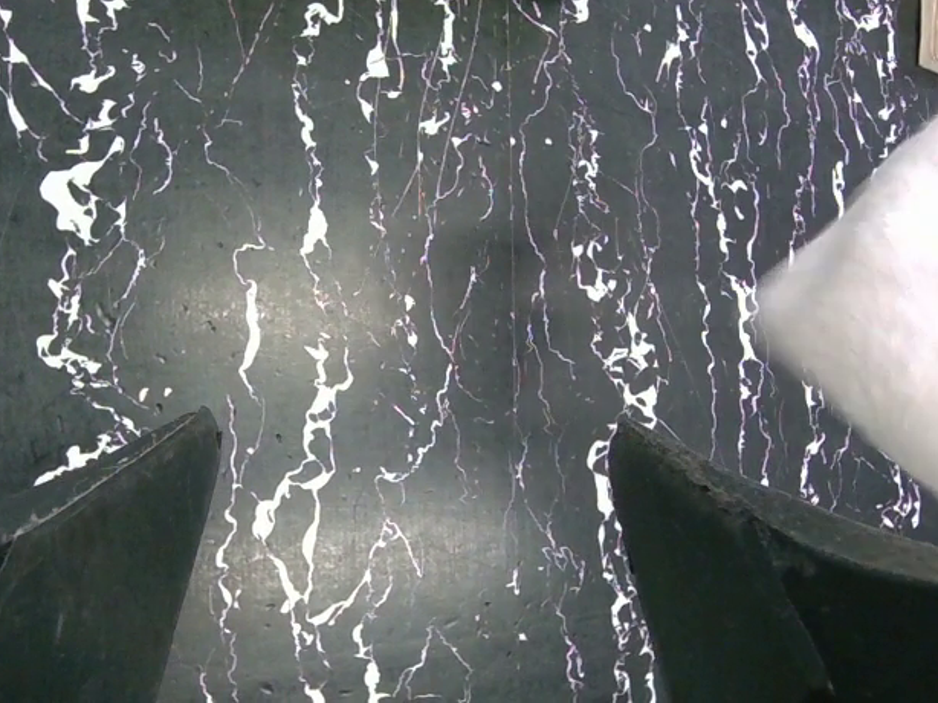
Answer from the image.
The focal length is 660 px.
the white terry L/R of the fingertips: right
the white terry forward offset from fingertips along the gripper's pointing direction: 1.9 inches
